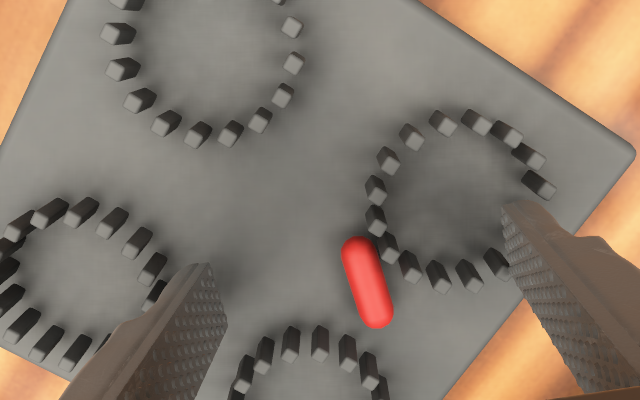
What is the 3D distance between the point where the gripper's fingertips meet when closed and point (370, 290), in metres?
0.010

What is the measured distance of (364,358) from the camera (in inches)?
8.00

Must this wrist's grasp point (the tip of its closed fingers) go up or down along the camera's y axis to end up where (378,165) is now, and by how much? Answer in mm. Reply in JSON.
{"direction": "up", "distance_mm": 33}

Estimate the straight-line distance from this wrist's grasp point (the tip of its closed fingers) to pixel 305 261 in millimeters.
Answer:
22

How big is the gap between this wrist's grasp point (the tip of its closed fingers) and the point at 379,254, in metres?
0.015

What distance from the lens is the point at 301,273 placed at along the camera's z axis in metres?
0.199

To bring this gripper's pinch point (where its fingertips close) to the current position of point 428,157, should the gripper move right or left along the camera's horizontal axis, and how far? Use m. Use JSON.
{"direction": "right", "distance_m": 0.023}

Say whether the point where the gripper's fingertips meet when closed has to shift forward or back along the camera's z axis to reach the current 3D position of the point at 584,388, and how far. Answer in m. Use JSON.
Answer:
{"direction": "back", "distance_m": 0.067}

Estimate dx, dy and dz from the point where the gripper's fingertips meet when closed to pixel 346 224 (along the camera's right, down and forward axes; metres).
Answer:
(-0.003, -0.014, 0.010)

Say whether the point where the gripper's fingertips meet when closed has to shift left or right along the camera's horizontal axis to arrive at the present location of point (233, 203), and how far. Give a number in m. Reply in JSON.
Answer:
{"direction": "left", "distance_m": 0.041}

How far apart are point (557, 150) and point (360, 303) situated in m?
0.081

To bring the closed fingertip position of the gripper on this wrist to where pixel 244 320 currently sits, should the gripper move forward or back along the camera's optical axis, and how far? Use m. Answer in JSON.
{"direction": "forward", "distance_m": 0.020}

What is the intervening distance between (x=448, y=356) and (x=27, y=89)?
16.9cm

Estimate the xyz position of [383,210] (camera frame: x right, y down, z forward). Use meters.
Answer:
(0.021, 0.004, 0.192)

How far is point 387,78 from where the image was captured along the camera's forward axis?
0.179 m

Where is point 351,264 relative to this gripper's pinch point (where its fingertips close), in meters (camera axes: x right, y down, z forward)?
(-0.002, -0.001, 0.002)

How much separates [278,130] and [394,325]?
0.264ft

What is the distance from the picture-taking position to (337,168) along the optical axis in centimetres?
18.8

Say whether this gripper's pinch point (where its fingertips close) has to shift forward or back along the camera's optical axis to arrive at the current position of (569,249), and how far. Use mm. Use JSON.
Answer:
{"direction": "back", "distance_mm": 52}

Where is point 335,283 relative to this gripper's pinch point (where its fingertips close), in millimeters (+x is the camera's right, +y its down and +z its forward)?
(-7, 7, 16)
